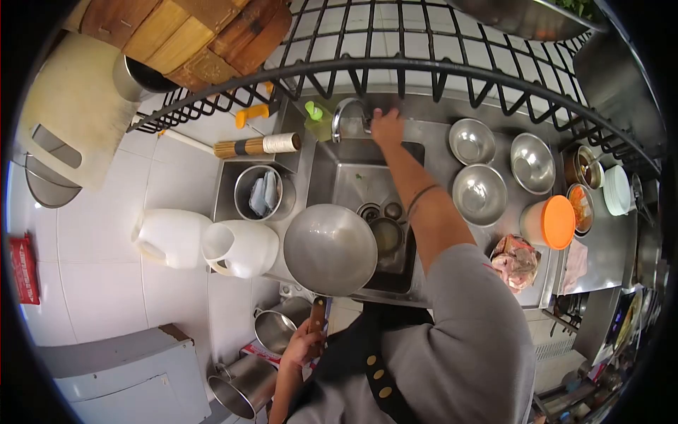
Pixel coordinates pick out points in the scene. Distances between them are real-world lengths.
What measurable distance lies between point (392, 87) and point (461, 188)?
0.343 m

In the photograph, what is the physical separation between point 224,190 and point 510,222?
90.5 cm

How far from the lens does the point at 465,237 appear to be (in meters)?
0.324

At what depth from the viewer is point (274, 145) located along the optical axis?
20.40 inches

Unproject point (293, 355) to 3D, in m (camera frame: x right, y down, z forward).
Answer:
(-0.116, 0.339, 0.414)

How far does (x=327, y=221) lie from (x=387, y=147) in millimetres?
330

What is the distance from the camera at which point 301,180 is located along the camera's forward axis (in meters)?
0.695

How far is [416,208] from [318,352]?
1.339 feet

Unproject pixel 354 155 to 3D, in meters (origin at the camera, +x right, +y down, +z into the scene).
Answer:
(0.046, -0.233, 0.920)

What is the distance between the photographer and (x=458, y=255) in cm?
25.6

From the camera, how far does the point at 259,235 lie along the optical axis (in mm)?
580

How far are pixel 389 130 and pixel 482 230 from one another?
40.4cm

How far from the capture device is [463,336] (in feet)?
0.505

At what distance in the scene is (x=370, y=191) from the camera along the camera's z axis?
35.74 inches

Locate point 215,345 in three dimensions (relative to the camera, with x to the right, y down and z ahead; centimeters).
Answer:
(-59.0, 62.4, 72.6)

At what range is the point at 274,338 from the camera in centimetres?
100.4

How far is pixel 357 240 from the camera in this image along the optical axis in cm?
67.4

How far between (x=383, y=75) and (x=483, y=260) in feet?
1.825
